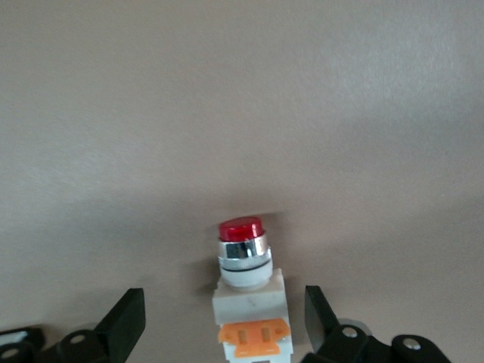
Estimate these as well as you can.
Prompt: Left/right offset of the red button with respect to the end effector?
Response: For the red button: 0.008 m right.

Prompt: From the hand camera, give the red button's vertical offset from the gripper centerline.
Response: Should be 0.038 m up.

